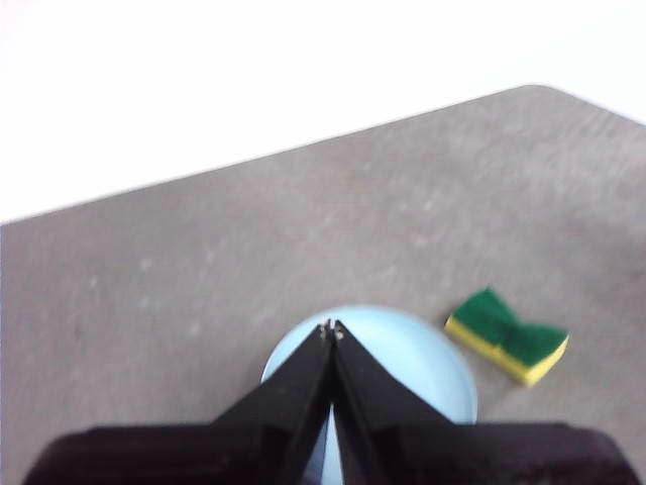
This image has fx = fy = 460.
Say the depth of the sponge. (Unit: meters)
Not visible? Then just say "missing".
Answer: 0.477 m
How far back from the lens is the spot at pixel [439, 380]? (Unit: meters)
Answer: 0.460 m
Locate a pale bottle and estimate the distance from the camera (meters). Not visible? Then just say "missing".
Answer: missing
